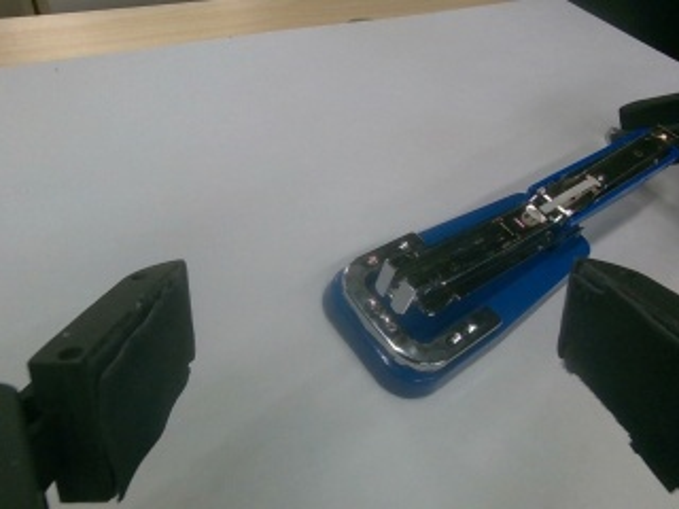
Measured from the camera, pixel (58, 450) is 64 millimeters away.
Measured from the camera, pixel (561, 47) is 417 millimeters away.
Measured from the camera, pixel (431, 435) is 160 millimeters away.
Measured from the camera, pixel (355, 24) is 364 millimeters away.
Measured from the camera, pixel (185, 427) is 145 millimeters away.
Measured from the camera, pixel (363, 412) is 161 millimeters away.
